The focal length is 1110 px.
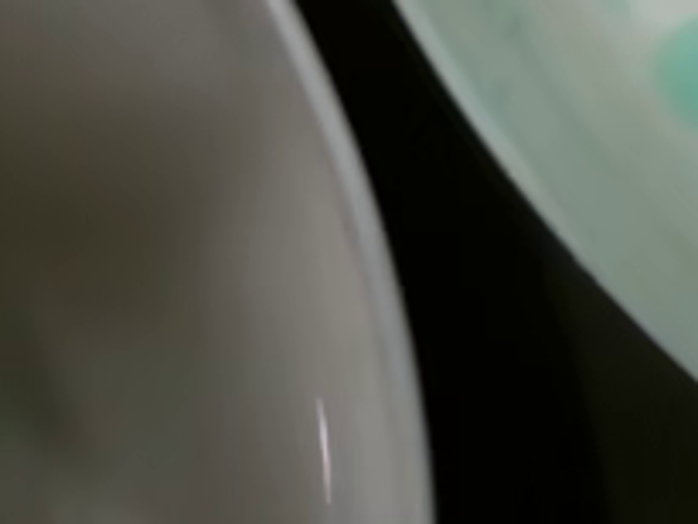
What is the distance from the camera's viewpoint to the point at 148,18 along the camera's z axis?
9.9 centimetres

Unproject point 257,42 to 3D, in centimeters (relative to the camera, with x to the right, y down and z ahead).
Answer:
(-0.8, -1.9, 9.6)

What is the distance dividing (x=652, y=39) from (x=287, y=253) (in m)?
0.036

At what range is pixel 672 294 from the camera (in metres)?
0.086

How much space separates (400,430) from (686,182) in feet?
0.105

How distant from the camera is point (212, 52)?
0.321 feet

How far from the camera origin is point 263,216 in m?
0.098

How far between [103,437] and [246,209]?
2.7 cm

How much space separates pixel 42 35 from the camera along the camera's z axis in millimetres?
103

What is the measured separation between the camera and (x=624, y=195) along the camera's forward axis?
0.284ft

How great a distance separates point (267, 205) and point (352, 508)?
0.091 ft

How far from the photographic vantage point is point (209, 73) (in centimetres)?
9.8

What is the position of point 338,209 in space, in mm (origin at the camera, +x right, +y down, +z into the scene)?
(-1, -5, 95)

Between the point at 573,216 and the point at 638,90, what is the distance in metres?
0.011

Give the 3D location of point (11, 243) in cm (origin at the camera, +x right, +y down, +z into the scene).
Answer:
(-3.2, -0.2, 10.8)

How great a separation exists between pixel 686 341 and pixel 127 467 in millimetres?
54

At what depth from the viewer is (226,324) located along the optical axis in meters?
0.101

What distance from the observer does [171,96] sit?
0.328ft
